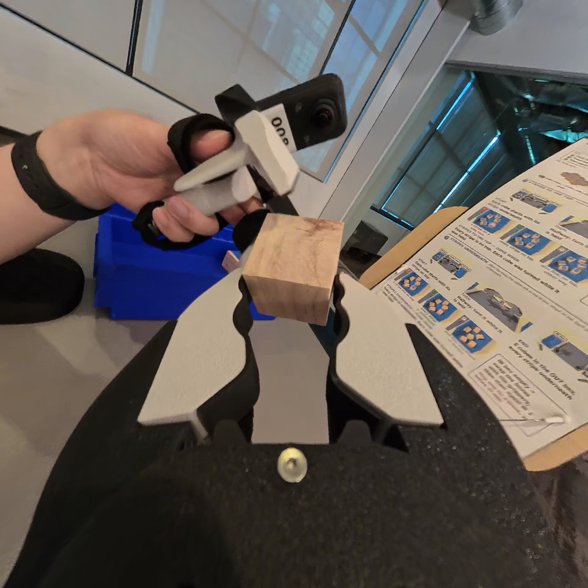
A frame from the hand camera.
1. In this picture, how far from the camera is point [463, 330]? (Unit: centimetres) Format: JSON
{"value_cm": 35.0}
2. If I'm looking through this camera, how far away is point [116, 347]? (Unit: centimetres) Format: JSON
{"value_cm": 30.1}
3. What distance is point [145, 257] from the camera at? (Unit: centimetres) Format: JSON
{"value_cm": 44.5}
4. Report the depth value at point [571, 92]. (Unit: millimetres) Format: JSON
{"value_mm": 2488}
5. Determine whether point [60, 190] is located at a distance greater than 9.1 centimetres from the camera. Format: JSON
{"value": true}
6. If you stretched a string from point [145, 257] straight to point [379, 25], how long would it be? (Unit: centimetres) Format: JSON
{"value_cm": 352.0}
